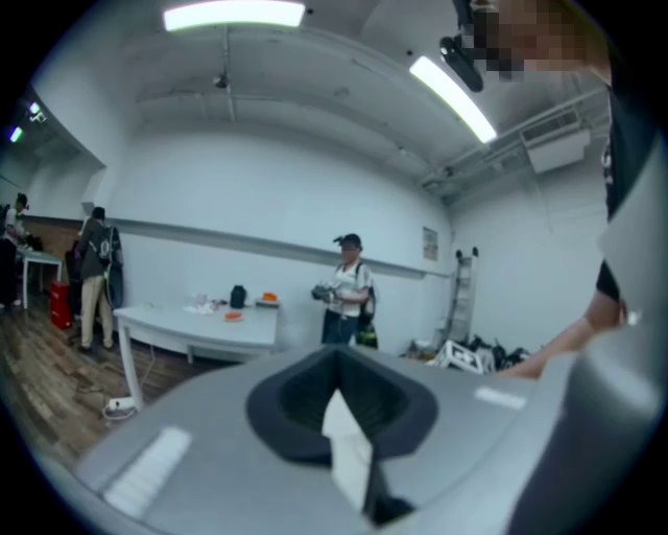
Pixel (413, 283) — depth, in feet?
7.8 ft

Pixel (429, 191) — depth, in feet?
8.6 ft

Pixel (402, 154) — depth, in feet?
6.0 ft

Pixel (314, 302) — depth, in feet?
6.0 ft

Pixel (260, 182) — depth, in feet?
5.3 ft

Pixel (205, 221) — depth, in feet?
4.5 ft

